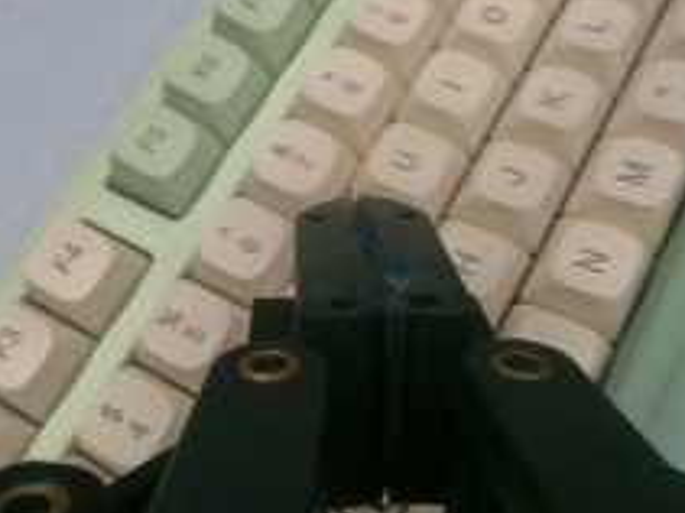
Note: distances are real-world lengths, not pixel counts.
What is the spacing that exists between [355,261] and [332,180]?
3.9cm

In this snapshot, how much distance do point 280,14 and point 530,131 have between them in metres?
0.06

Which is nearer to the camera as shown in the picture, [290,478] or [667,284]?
[290,478]

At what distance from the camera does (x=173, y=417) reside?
0.12 metres

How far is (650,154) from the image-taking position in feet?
0.42

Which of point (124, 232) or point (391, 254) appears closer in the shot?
point (391, 254)

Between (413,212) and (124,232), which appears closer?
(413,212)

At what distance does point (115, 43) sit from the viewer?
0.21 meters

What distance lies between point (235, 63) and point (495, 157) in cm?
5.5

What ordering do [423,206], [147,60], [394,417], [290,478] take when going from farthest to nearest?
[147,60] > [423,206] > [394,417] > [290,478]

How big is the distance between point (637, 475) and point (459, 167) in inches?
3.28

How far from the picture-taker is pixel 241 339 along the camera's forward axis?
0.406 ft

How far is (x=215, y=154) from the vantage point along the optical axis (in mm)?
143

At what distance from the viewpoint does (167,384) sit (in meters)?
0.12

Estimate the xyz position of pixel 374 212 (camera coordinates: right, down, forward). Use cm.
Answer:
(0.5, -0.6, 10.8)

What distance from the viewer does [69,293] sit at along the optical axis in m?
0.13

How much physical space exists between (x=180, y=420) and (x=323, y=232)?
0.04 m

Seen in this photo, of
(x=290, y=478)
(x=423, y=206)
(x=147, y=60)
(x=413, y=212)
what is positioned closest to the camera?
(x=290, y=478)

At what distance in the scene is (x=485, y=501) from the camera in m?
0.07

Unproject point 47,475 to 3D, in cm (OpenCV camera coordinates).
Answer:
(-2.8, 2.1, 6.4)

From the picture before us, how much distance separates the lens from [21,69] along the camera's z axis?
8.34 inches

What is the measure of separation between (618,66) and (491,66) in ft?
0.08

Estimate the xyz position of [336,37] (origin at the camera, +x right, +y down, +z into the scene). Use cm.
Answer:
(-0.2, -4.6, 15.1)
